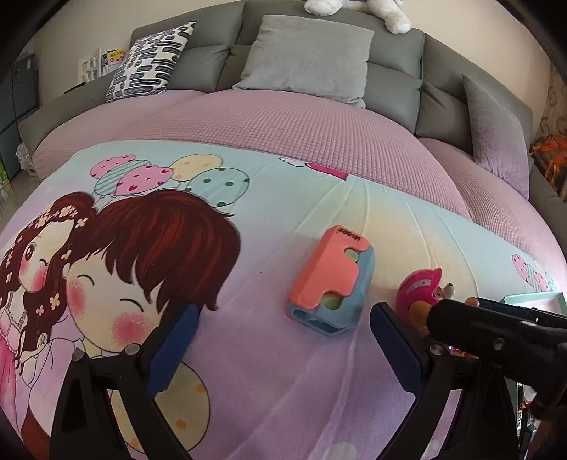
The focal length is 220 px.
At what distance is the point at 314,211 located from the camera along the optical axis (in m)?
0.178

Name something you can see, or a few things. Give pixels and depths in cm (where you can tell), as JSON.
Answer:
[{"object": "case", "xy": [331, 280], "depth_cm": 11.6}, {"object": "grey headboard", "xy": [397, 53]}]

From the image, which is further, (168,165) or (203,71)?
(203,71)

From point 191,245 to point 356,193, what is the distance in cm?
16.1

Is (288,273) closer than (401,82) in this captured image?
Yes

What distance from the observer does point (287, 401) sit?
0.288ft

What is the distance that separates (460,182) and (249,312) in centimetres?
54.1

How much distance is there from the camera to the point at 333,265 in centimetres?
12.3

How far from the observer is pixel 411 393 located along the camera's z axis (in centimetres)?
9.0

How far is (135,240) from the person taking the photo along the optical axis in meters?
0.134

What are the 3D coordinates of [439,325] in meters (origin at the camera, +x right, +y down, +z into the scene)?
(0.069, 0.036, 0.073)

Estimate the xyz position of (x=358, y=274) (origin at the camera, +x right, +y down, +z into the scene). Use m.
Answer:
(0.045, 0.018, 0.122)

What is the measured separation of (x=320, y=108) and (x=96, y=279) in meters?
0.512

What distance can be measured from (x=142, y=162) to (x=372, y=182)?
281 mm

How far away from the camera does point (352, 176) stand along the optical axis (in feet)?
0.790

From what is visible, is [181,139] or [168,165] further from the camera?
[181,139]

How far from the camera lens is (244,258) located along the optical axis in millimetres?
138

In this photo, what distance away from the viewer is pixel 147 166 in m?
0.200
